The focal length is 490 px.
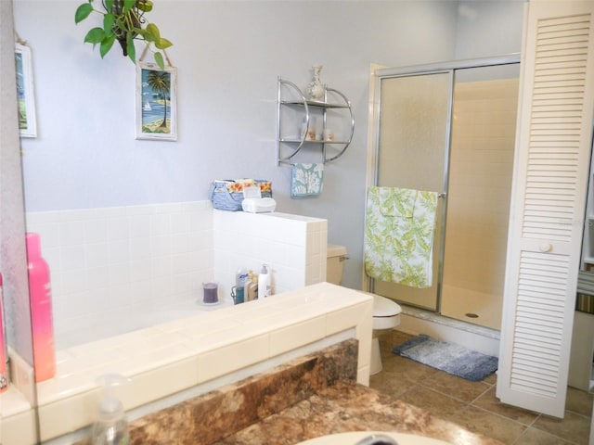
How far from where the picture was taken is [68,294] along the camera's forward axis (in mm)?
2238

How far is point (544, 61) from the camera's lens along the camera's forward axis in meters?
2.29

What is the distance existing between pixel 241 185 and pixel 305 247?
59cm

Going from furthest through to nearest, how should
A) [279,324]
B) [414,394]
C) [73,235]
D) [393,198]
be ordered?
[393,198] → [414,394] → [73,235] → [279,324]

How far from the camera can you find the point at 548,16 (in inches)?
88.9

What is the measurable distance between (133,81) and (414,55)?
7.91 ft

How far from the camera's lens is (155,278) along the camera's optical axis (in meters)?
2.55

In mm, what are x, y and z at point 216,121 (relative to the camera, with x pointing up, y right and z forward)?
(555, -443, 2707)

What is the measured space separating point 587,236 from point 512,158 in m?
1.33

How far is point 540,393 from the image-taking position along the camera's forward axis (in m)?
2.45

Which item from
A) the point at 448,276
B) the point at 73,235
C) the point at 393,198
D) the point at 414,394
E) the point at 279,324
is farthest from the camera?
the point at 448,276

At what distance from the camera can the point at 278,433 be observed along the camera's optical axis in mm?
917

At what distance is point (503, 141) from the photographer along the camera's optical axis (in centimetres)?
382

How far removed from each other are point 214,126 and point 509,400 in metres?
2.13

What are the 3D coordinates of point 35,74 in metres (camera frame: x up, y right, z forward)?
(0.62, -1.09, 2.04)

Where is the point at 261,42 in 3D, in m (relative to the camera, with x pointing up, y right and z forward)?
(1.05, -0.21, 2.87)

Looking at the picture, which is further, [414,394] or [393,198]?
[393,198]

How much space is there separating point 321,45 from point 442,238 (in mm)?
1540

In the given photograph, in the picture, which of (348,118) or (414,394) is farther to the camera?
(348,118)

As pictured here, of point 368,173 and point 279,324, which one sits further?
point 368,173

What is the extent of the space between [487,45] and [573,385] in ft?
9.11

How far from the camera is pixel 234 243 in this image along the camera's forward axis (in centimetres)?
264

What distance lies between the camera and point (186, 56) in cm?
253
